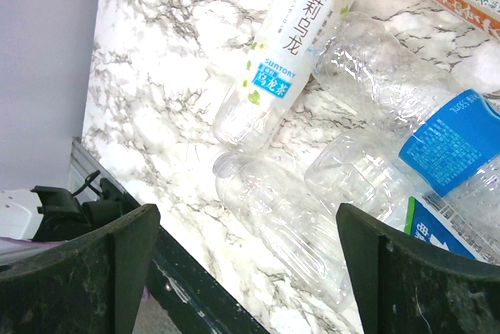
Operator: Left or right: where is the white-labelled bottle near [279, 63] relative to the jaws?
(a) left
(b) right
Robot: b
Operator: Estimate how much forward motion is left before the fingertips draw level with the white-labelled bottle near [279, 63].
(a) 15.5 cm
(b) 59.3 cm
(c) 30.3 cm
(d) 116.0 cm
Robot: a
